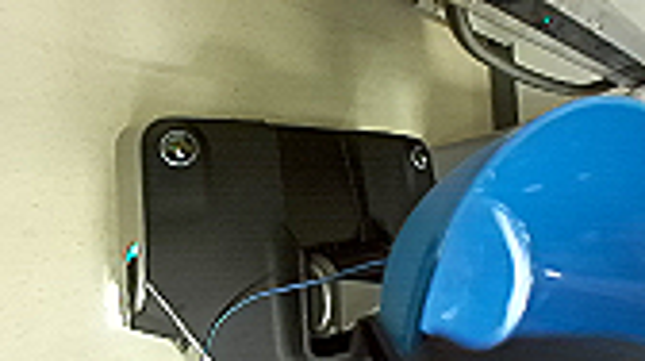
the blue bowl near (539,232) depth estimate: 7.2 in
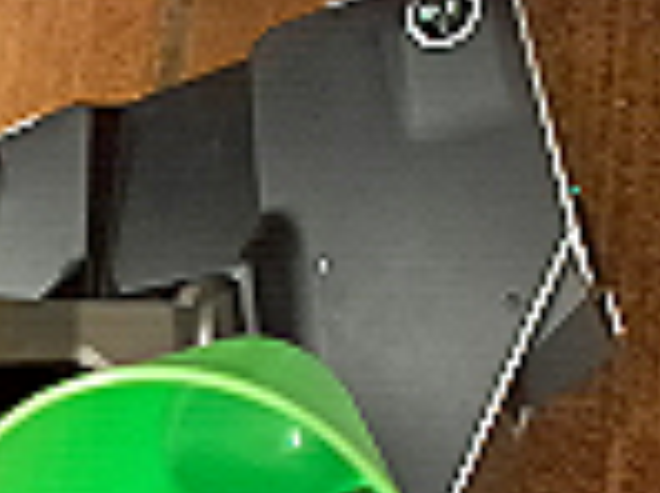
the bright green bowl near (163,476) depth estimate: 6.8 in
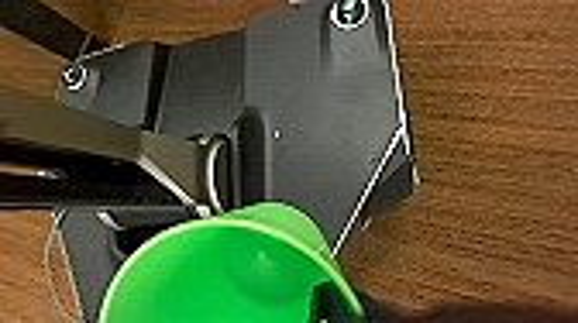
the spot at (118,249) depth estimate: 19.7 in
